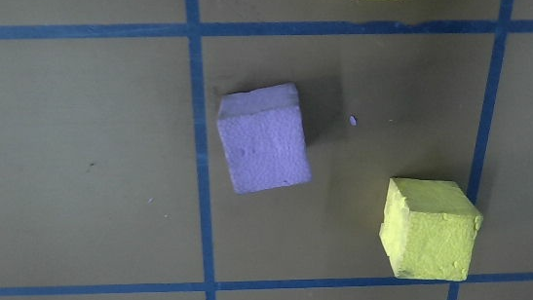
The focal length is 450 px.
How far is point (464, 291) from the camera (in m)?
0.439
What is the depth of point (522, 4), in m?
0.330
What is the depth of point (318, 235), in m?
0.406
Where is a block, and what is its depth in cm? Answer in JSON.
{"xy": [431, 226], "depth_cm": 32.7}
